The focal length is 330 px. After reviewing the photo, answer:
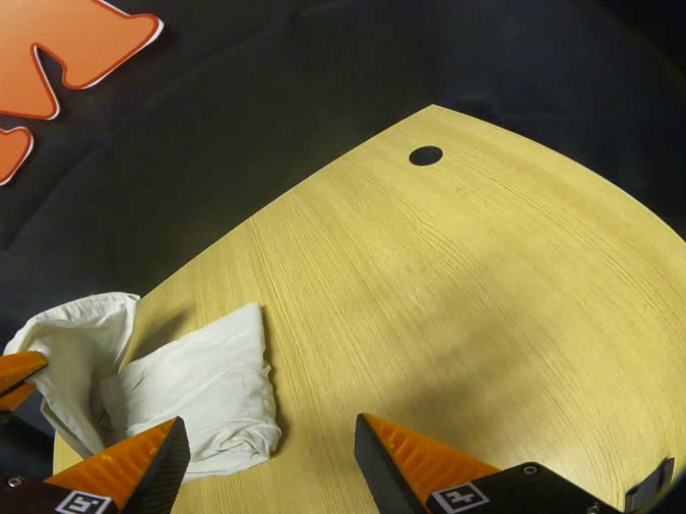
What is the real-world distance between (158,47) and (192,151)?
19.5 cm

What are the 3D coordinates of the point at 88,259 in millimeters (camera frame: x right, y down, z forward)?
(-454, -5, 458)

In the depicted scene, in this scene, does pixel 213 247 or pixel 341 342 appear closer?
pixel 341 342

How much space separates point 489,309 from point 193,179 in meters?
0.456

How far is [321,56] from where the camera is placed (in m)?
0.404

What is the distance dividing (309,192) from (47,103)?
453mm

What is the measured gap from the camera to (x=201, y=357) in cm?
37.6

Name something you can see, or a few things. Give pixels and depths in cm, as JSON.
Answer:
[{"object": "wooden table", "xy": [475, 297], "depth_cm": 30.6}, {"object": "trousers", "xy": [199, 388], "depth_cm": 33.1}]

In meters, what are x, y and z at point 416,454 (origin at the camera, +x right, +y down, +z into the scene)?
(0.034, 0.084, 0.103)

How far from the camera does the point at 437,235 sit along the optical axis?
38.0cm

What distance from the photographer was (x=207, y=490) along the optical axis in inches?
9.88

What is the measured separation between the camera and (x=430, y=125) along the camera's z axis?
55.8 centimetres

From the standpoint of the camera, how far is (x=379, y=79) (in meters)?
0.484

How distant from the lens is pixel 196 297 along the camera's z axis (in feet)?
1.648

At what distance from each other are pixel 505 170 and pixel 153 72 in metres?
0.485

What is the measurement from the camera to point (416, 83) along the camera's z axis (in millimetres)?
527

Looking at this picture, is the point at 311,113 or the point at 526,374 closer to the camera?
the point at 526,374

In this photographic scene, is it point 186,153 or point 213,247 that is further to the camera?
point 213,247
